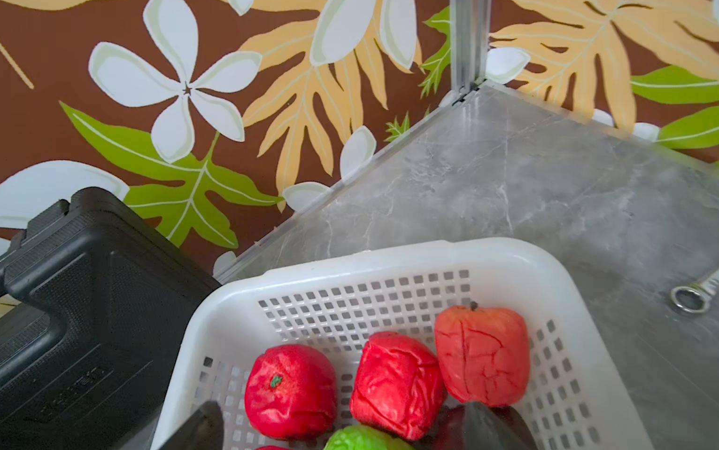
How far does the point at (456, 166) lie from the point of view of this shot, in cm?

Roughly 40.6 cm

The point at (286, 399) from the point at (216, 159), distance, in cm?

Roughly 26.8 cm

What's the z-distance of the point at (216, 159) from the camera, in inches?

Roughly 14.4 in

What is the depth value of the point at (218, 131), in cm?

Roughly 35.1 cm

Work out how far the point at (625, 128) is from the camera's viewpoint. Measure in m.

Roughly 0.398 m

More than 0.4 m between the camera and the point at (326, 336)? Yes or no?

No

